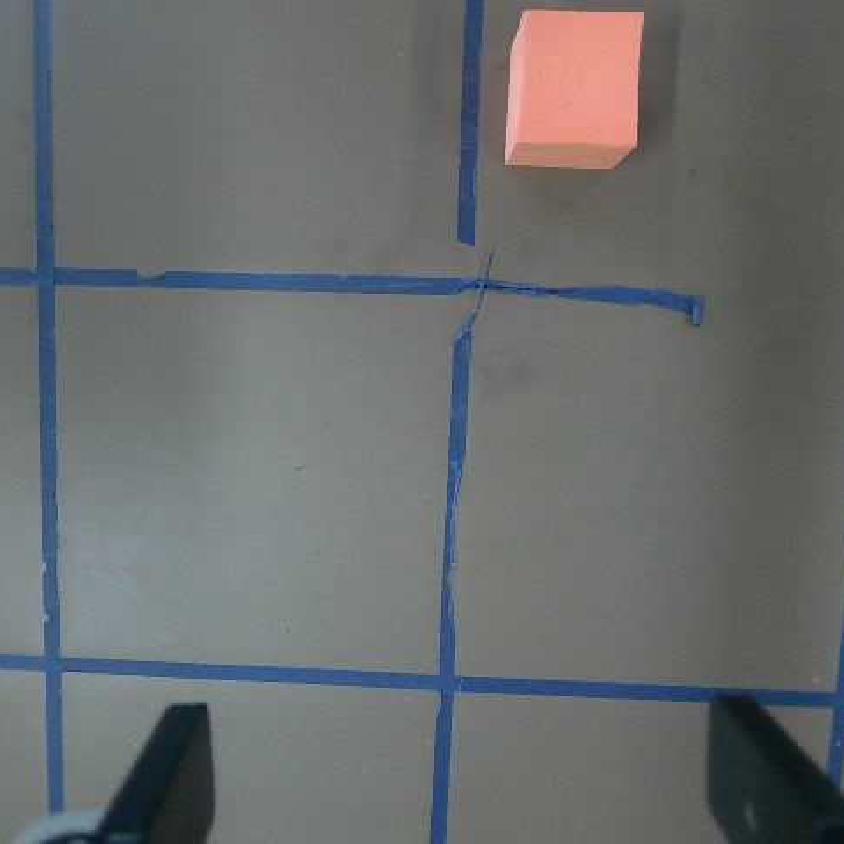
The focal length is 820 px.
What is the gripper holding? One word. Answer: Nothing
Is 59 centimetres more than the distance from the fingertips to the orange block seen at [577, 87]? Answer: yes
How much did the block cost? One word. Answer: Unknown
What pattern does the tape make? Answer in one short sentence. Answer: The blue tape forms a grid of large squares, with some strips broken or peeling.
